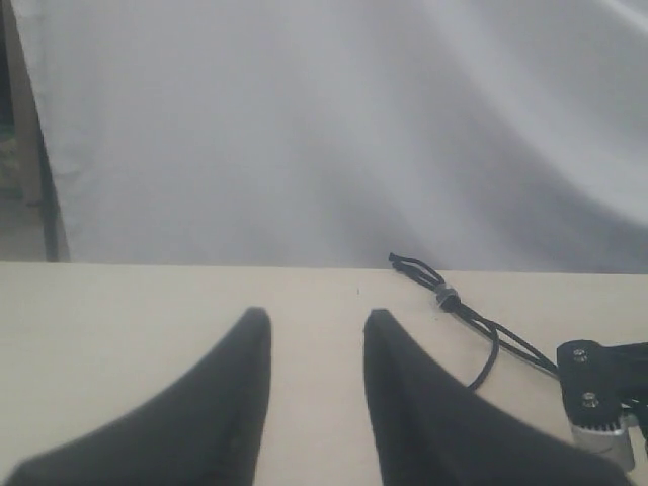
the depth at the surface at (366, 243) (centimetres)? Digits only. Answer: 85.0
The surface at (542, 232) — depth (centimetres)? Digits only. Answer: 92.8
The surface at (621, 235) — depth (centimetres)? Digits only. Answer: 95.9
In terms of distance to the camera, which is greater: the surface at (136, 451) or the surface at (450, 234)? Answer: surface at (450, 234)
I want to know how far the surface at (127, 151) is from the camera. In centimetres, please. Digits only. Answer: 72.2
